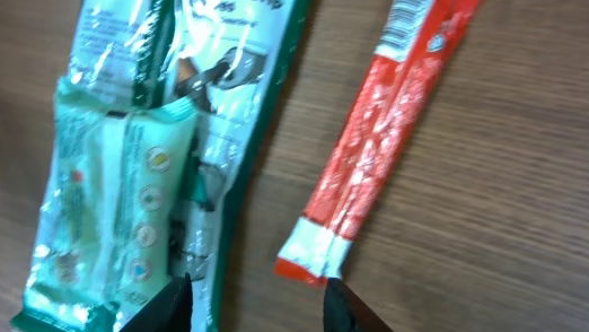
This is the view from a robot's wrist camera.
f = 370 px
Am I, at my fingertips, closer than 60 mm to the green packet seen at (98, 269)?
No.
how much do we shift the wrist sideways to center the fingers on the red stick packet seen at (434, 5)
The off-center distance of the red stick packet seen at (434, 5) from the gripper centerline is 75 mm to the right.
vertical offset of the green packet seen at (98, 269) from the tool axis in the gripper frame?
The gripper's vertical error to the green packet seen at (98, 269), expressed in its own frame, is 61 mm down.
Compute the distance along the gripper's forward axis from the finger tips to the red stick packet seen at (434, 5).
The forward offset of the red stick packet seen at (434, 5) from the gripper's fingertips along the gripper's pointing direction is 98 mm.
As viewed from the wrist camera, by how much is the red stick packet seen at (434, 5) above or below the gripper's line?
Seen from the wrist camera, the red stick packet seen at (434, 5) sits off the gripper axis vertically, at 67 mm up.
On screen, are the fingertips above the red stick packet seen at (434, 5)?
No.
